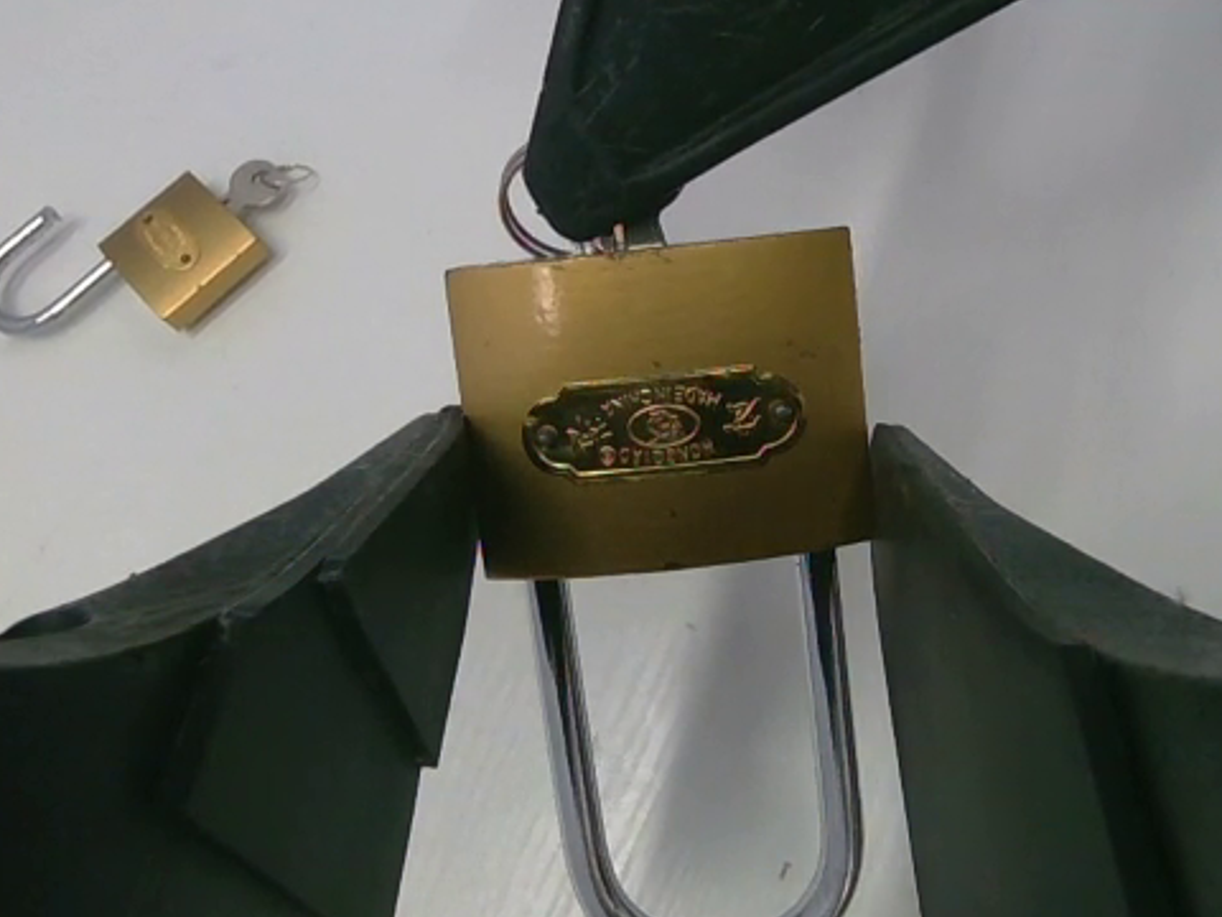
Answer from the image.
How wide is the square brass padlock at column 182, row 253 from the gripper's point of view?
About 3.9 centimeters
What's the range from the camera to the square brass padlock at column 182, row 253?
About 32.4 centimeters
